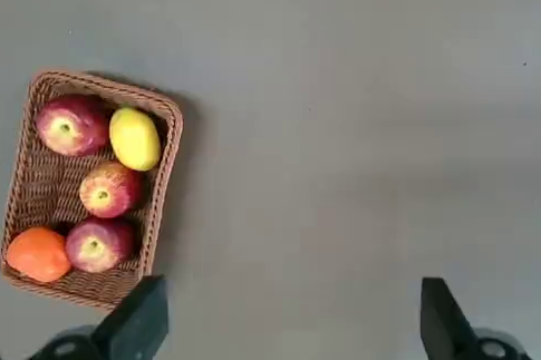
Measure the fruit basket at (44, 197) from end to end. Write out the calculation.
Physical span ≈ 29.9 cm
Edges: (63, 298), (111, 80)
Apparent span = sqrt((111 - 63)^2 + (298 - 80)^2) = 223 px
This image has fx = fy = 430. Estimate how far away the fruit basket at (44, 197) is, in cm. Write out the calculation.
Distance from the camera = focal length * physical span / apparent span = 430 * 29.9 / 223 = 57.7 cm
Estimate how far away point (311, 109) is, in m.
0.600
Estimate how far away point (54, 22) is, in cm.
58.1
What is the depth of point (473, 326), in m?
0.641
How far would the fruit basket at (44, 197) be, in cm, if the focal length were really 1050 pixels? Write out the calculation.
Distance from the camera = focal length * physical span / apparent span = 1050 * 29.9 / 223 = 140.8 cm
